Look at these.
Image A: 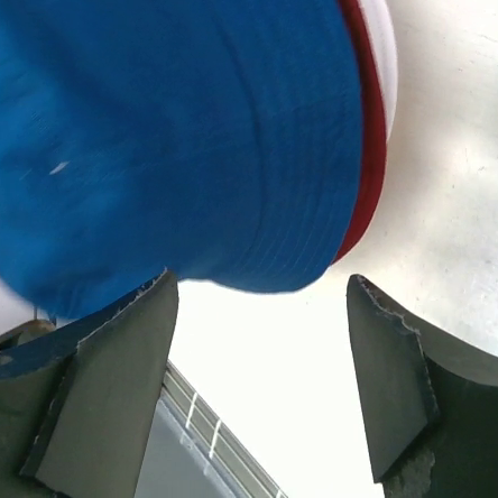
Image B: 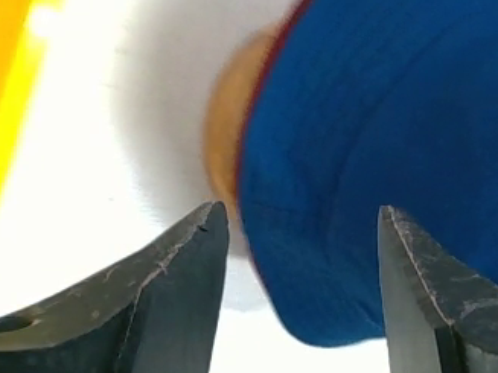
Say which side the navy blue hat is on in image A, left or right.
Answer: left
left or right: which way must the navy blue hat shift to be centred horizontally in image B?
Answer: left
